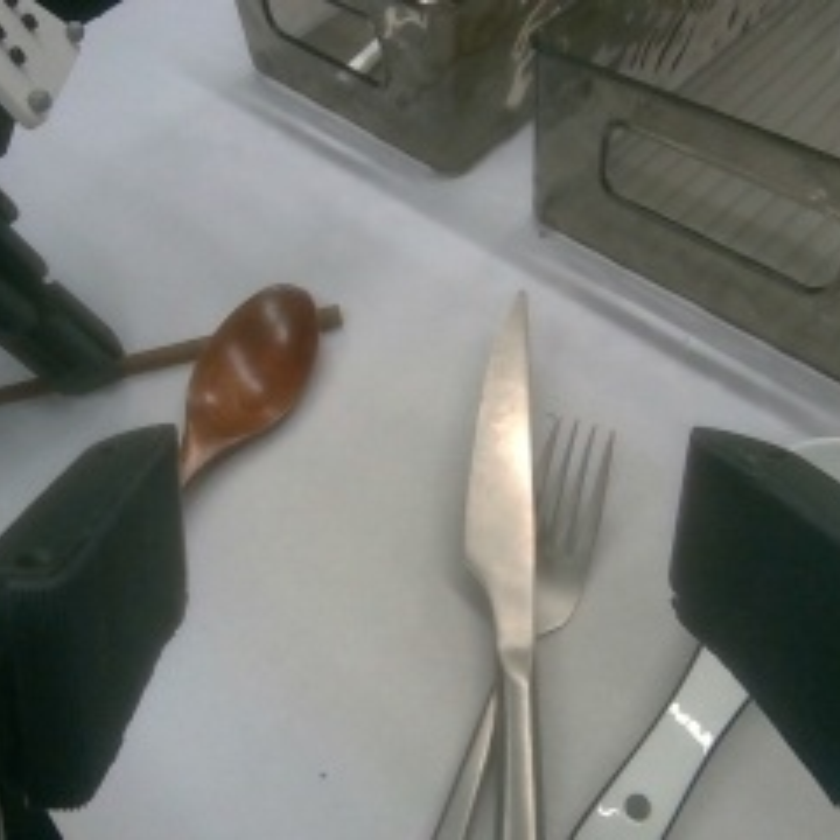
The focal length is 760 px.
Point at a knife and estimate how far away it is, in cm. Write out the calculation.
Location: (502, 509)
Endpoints: (470, 568), (533, 566)
Size in the image = sqrt((533 - 470)^2 + (568 - 566)^2) = 63 px
Real size ≈ 1.8 cm
Depth = focal length * real size / size in the image = 760 * 1.8 / 63 = 21.7 cm
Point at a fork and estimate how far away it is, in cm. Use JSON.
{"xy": [568, 516], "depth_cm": 23.7}
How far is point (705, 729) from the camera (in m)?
0.198
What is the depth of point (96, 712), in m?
0.070
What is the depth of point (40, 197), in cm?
37.2
